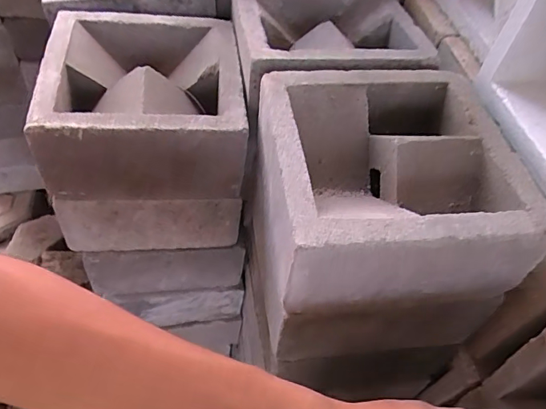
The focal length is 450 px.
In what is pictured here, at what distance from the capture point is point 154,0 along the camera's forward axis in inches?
20.96

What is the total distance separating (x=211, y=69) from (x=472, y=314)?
1.171ft

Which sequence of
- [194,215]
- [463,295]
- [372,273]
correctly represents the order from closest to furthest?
1. [372,273]
2. [463,295]
3. [194,215]

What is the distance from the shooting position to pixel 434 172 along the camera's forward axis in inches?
15.06

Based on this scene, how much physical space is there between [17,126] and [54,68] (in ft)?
2.357

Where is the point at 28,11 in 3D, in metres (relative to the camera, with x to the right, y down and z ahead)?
(-0.493, -0.390, 0.894)

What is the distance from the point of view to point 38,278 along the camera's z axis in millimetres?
271

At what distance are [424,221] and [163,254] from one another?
34.9 centimetres

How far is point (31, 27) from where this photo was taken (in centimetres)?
91.6

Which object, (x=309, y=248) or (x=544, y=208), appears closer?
(x=309, y=248)

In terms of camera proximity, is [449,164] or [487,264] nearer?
[487,264]

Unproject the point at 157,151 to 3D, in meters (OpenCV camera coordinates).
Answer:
(-0.112, -0.051, 0.433)

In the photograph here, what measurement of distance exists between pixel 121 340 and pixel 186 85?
317 millimetres

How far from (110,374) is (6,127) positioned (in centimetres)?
99.2

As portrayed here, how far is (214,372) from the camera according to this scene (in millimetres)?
275

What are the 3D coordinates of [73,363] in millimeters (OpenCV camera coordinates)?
(-116, 93, 259)

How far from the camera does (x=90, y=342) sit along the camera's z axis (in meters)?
0.262

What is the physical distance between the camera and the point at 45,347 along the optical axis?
25.7cm

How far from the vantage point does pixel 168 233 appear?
20.93 inches

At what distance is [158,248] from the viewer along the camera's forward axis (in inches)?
21.83

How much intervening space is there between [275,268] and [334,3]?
367mm

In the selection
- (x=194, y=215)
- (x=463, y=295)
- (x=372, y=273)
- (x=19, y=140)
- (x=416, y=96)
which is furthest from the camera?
(x=19, y=140)
